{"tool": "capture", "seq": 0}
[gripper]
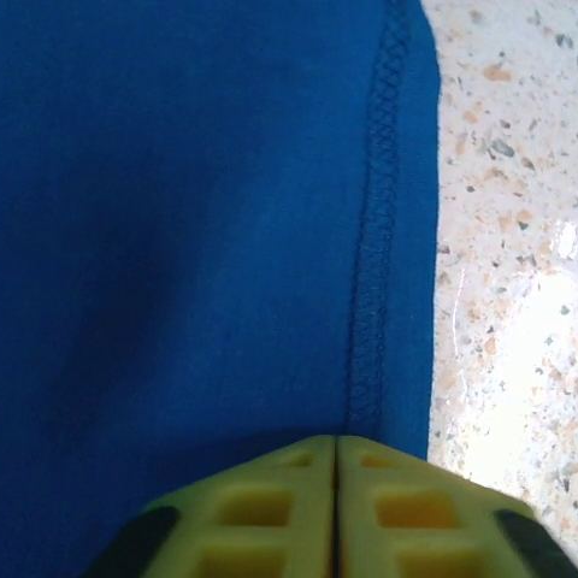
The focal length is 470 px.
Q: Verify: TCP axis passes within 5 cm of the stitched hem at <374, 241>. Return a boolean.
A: True
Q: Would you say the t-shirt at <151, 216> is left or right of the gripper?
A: left
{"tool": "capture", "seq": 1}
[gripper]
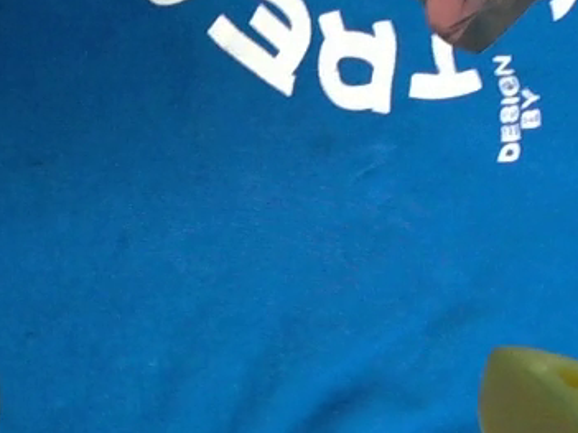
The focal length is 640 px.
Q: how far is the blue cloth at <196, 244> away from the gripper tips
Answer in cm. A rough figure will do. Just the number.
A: 8
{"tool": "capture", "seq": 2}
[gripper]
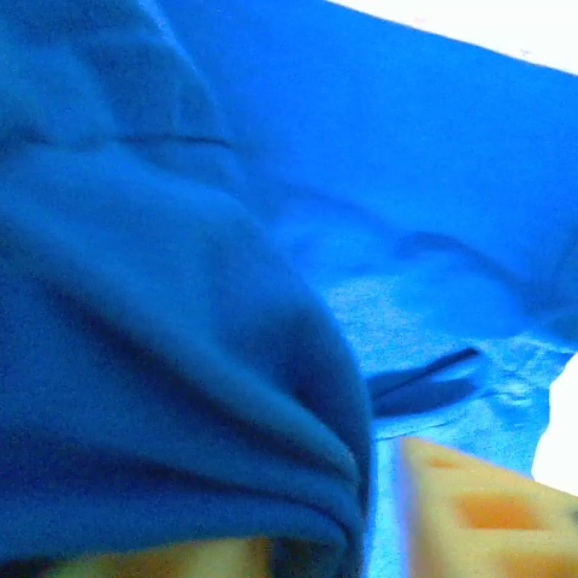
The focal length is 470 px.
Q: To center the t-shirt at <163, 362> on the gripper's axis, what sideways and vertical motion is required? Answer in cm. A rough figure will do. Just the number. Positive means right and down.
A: [-3, -3]
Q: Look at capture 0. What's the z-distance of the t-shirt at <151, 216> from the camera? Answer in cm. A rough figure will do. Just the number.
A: 9
